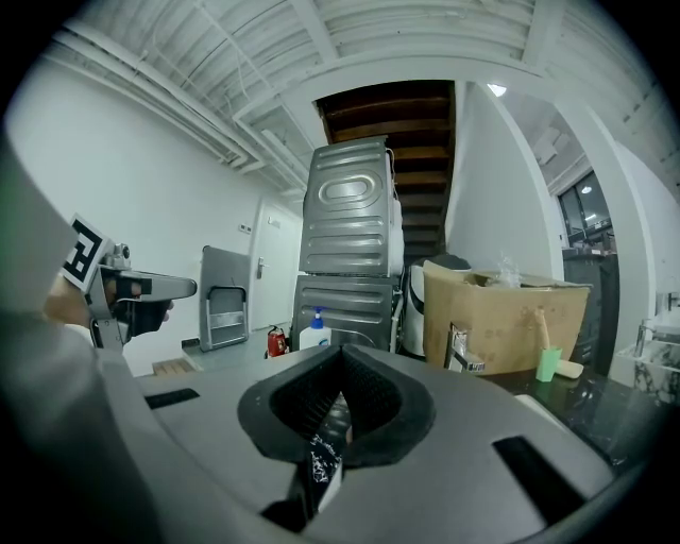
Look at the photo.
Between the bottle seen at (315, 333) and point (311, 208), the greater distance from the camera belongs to point (311, 208).
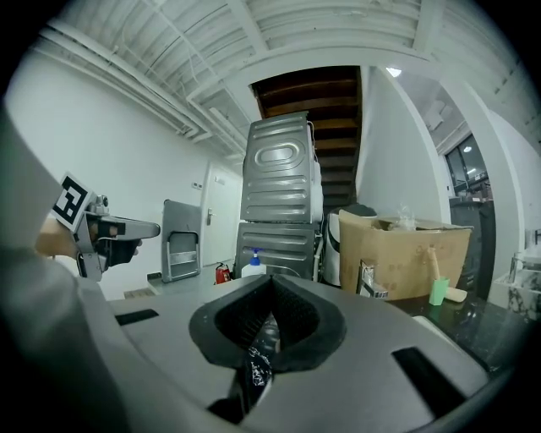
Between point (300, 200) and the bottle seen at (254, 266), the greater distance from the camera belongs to point (300, 200).
